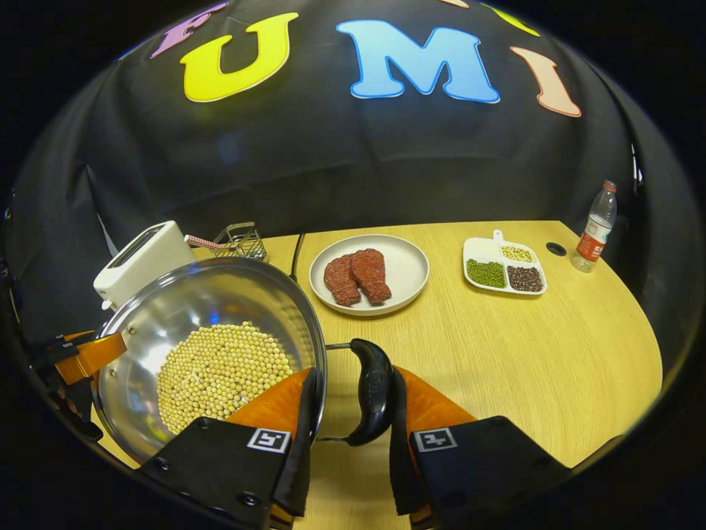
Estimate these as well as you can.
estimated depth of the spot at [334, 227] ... 58.8 cm
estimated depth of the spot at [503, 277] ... 34.6 cm
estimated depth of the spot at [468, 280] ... 37.5 cm
